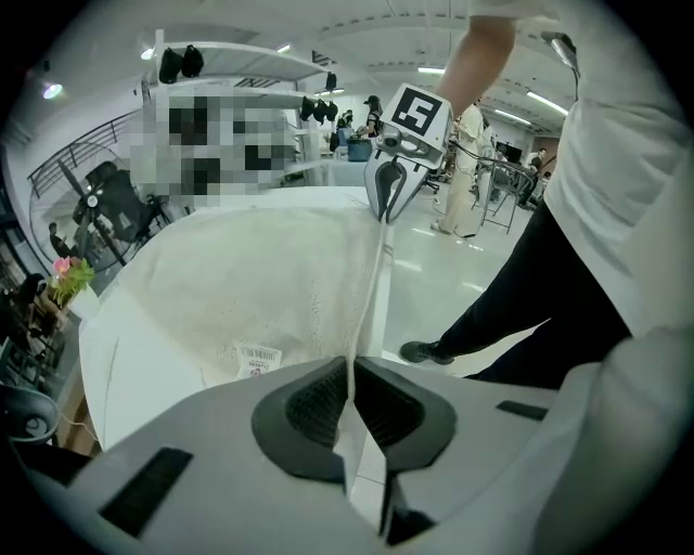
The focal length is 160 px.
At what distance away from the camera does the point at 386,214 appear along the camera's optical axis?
24.9 cm

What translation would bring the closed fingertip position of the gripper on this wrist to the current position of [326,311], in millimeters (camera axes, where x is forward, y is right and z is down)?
(42, -28, -20)

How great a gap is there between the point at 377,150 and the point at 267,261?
0.236 metres

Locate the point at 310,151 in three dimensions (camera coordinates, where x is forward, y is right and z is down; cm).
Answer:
(209.9, -56.6, -190.9)

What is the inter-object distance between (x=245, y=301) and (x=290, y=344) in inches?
2.78

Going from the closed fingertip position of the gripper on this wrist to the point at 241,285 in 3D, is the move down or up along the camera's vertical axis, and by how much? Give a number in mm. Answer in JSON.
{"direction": "up", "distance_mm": 43}

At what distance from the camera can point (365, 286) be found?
0.550ft

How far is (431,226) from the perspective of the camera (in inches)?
70.38

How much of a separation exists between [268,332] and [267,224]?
0.678ft

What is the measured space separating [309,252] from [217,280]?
0.129m

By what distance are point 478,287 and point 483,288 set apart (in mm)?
39

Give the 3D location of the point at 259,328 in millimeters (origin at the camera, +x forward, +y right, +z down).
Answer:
(142, -84, 50)

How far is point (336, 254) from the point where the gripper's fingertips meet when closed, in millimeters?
128

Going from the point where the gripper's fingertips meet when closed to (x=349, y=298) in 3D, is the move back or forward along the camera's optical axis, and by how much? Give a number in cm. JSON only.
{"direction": "forward", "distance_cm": 4.9}

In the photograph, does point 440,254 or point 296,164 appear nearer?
point 440,254

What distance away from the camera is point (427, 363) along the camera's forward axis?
2.609ft

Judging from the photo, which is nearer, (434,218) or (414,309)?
(414,309)

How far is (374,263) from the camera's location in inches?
7.49

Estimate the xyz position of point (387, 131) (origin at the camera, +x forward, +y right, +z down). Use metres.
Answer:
(0.177, 0.054, -0.198)

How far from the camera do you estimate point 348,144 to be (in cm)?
140.4

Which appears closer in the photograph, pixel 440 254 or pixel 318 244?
pixel 318 244

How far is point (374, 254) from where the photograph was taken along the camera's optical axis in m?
0.203

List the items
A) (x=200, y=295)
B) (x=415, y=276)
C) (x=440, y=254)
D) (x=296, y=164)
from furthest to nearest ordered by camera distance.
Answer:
(x=296, y=164), (x=440, y=254), (x=415, y=276), (x=200, y=295)

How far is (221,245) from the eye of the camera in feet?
0.777

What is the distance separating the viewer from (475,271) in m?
1.256

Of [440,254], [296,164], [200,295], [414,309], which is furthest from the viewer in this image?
[296,164]

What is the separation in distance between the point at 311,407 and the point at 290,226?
260 mm
